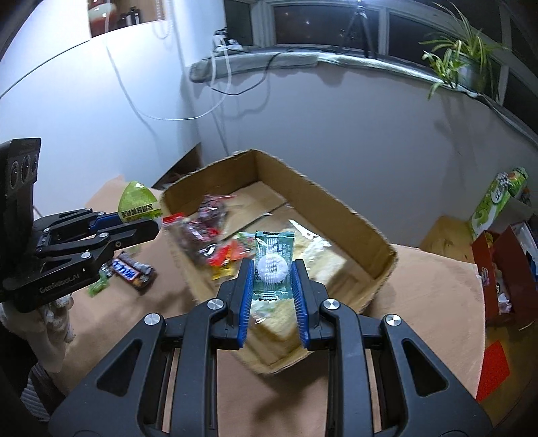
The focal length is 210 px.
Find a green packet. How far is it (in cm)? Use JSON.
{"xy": [273, 246], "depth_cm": 12.7}
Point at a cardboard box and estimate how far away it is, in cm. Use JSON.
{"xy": [273, 195], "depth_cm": 31.8}
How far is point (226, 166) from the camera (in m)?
0.30
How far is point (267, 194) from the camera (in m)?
0.32
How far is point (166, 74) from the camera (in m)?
0.50
